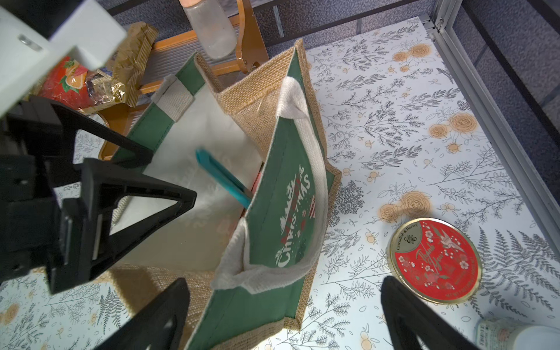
[INFO] more distant: point <180, 89> or point <128, 69>: Point <128, 69>
[INFO] point <456, 260> to point <374, 113> straight line: 27.9 cm
[INFO] point <456, 226>-point <456, 260> closer to camera: Point <456, 260>
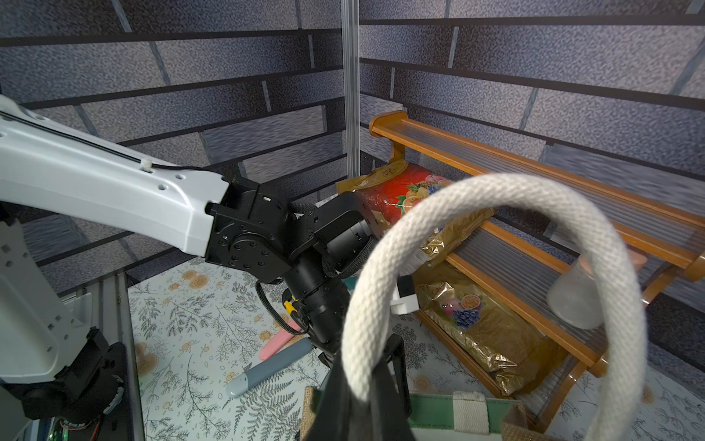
[INFO] more distant: point <302, 110> or point <459, 156>: Point <302, 110>
[INFO] point <102, 64> to point <200, 360> straight line: 53.8 cm
[INFO] point <542, 111>-point <445, 113> closer to camera: Point <542, 111>
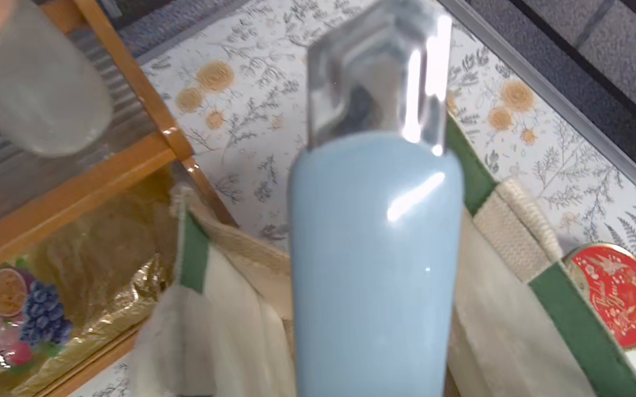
[INFO] more distant: point <96, 346> or point <223, 237>: Point <96, 346>
[INFO] point <96, 346> to point <298, 266> straight line: 33.9 cm
[INFO] point <461, 98>-point <223, 287> closer to camera: Point <223, 287>
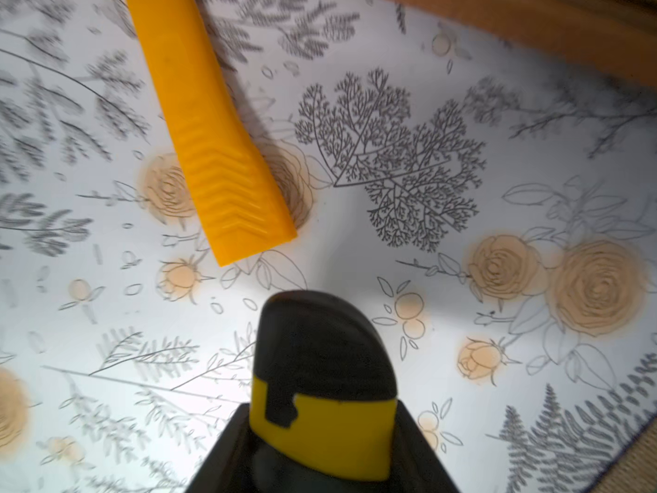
[INFO] point <422, 403> to point <582, 133> straight line: 12.3 cm
